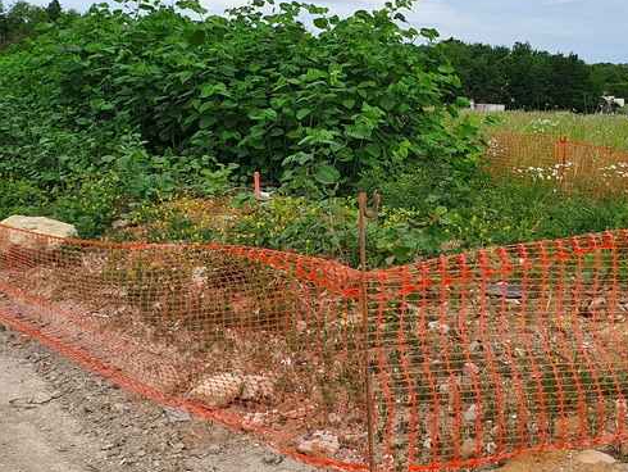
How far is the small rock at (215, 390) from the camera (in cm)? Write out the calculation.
Edges: (187, 394), (241, 393)
Real span ≈ 25.7 cm
Span in pixels = sqrt((241 - 187)^2 + (394 - 393)^2) = 54 px
Focal length ≈ 860 px
Depth = focal length * real span / span in pixels = 860 * 25.7 / 54 = 409.3 cm
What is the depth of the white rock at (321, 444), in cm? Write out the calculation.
Edges: (298, 445), (340, 443)
Real span ≈ 18.1 cm
Span in pixels = sqrt((340 - 298)^2 + (445 - 443)^2) = 42 px
Depth = focal length * real span / span in pixels = 860 * 18.1 / 42 = 370.6 cm
